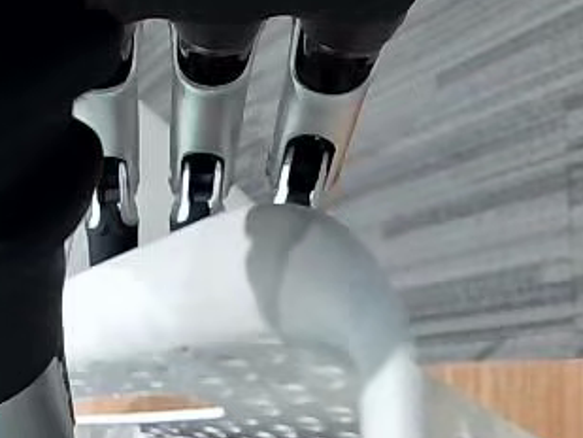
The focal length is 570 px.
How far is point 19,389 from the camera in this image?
0.201 feet

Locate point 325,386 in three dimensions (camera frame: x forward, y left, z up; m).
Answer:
(0.127, -0.008, -0.037)

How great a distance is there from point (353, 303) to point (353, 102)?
0.054 m

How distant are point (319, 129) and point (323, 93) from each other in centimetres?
1.3

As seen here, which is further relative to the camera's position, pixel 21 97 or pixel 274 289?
pixel 274 289

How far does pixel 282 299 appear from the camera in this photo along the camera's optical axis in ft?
0.343

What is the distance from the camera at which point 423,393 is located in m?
0.104

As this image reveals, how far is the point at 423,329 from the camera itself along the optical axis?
2.404 feet

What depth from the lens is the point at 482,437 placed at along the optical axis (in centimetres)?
11.4

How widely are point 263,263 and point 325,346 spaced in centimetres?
2.2

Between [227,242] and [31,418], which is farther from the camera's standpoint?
[227,242]

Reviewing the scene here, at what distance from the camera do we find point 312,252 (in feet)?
0.332

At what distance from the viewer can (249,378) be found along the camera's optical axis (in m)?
0.135

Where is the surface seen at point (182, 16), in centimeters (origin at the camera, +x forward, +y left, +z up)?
(8.0, 1.5, 2.6)

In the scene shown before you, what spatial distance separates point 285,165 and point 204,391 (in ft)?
0.204

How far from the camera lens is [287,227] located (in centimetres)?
10.2

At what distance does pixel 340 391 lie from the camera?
12.9cm

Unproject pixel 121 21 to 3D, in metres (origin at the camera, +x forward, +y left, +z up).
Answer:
(0.065, 0.019, 0.022)

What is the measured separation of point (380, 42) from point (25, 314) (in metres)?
0.085
